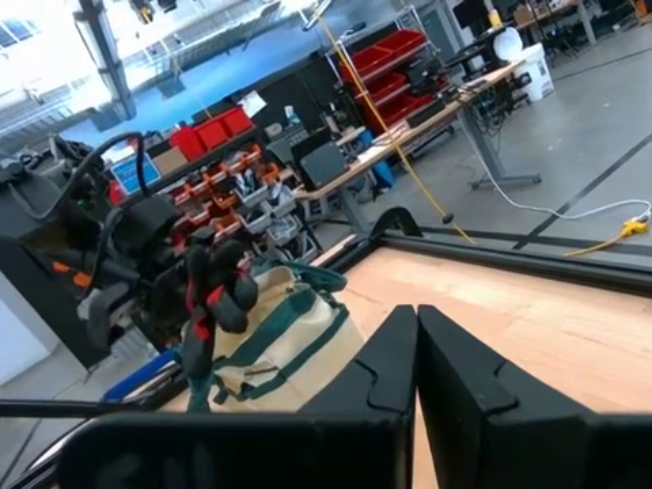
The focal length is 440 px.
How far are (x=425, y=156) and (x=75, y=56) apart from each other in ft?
12.28

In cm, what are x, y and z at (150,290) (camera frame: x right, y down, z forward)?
(-17.1, 4.5, 44.6)

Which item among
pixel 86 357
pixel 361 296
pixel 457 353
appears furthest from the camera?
pixel 86 357

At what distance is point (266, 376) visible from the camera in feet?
1.25

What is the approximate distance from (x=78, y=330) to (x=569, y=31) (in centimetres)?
684.5

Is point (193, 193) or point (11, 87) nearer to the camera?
point (193, 193)

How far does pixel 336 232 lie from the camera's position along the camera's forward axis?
3.89 m

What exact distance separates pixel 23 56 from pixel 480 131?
3647 millimetres

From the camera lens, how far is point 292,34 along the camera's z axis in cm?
526.7

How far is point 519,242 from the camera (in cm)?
237.6

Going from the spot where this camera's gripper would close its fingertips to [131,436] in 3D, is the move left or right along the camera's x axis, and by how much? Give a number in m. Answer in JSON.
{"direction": "left", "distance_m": 0.037}

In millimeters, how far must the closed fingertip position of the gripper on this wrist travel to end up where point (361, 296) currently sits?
582

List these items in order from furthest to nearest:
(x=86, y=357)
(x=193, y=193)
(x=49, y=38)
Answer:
(x=86, y=357), (x=49, y=38), (x=193, y=193)

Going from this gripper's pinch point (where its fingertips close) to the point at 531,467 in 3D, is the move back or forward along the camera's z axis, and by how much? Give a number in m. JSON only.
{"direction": "back", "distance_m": 0.065}

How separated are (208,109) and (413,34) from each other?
2.61 metres

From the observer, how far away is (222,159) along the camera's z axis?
236.8cm

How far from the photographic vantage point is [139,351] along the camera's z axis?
297.6 cm

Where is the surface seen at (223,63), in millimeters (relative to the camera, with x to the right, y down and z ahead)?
(-1148, -2061, 5100)

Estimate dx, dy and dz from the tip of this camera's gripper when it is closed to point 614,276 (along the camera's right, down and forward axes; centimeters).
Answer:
(24.7, 1.0, 27.3)

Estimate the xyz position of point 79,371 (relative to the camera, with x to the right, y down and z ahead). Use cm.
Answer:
(-250.2, 129.9, 469.6)

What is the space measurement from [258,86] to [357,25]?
1501 millimetres

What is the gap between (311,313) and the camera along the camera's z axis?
39.0cm

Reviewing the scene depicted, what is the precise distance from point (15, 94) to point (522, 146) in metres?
4.54

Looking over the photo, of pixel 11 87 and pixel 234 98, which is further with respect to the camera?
pixel 234 98

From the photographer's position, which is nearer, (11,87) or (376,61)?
(11,87)

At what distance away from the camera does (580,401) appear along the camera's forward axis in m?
0.30

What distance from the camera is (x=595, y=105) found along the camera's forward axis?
3.71m
